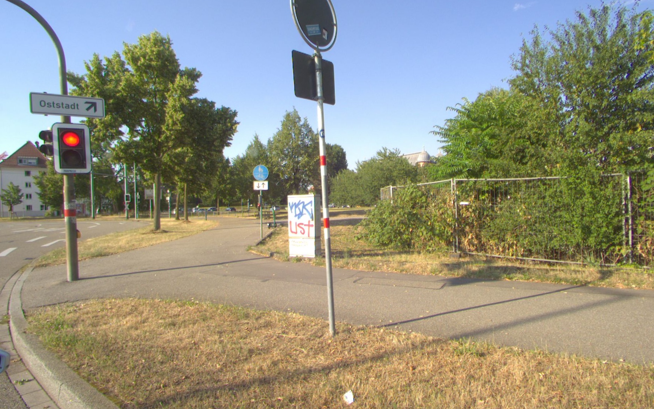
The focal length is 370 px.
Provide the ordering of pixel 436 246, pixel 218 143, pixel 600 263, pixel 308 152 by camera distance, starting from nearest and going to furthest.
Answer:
pixel 600 263 < pixel 436 246 < pixel 218 143 < pixel 308 152

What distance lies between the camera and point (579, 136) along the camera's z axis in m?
7.50

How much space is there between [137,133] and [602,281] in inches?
878

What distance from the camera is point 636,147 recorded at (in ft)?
22.5

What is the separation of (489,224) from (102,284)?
8818mm

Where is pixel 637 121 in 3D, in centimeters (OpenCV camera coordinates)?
(603, -155, 703)

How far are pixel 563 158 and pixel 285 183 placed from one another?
88.3 feet

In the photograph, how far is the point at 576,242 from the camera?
295 inches

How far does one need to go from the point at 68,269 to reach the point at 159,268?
2.49 m

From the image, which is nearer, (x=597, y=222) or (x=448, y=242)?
(x=597, y=222)

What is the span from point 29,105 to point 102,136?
10233mm

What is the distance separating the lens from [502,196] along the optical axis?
1042cm

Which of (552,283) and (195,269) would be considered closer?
(552,283)

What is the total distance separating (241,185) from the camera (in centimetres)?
4048

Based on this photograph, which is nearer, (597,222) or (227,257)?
(597,222)

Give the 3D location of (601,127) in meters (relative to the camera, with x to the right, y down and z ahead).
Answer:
(5.85, -1.57, 7.73)

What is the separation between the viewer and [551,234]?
818 centimetres

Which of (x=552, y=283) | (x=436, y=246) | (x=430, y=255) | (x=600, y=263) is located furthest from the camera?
(x=436, y=246)

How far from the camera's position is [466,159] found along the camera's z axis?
34.1 ft

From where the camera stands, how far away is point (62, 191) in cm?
5679

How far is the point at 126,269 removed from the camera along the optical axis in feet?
29.4

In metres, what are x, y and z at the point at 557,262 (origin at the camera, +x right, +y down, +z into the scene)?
(5.03, 1.21, 7.88)

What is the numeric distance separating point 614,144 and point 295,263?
6840mm
